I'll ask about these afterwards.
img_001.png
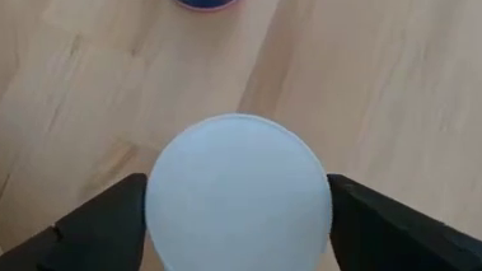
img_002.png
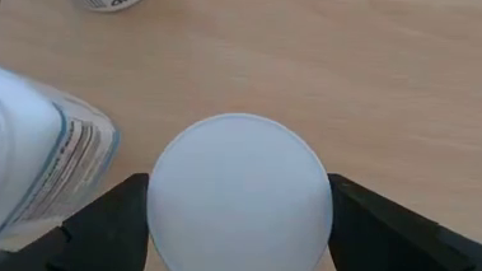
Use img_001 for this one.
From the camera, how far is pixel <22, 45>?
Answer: 16.4 centimeters
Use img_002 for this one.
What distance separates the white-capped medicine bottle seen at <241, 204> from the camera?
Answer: 9.7 centimeters
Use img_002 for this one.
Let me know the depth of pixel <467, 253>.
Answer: 6.9 centimeters
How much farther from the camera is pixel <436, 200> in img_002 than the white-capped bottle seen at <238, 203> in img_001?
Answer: 6.2 centimeters
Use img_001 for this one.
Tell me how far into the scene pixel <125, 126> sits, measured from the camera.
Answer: 16.4 centimeters
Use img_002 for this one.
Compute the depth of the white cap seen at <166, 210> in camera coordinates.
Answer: 9.6 centimeters
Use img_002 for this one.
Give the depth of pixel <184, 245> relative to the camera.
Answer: 9.5 centimeters
